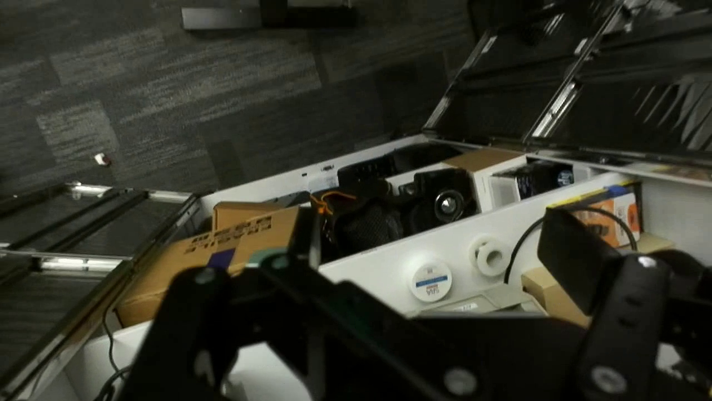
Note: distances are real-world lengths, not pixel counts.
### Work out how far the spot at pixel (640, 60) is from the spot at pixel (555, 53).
Best guess: 28.0 cm.

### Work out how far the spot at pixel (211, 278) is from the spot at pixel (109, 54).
Best guess: 162.6 cm.

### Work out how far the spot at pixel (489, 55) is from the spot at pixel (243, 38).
Best guess: 85.6 cm.

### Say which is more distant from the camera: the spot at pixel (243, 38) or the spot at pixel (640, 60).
The spot at pixel (243, 38), by depth.

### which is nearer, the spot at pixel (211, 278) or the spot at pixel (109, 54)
The spot at pixel (211, 278) sits closer.

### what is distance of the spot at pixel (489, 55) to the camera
Close to 134.1 cm.

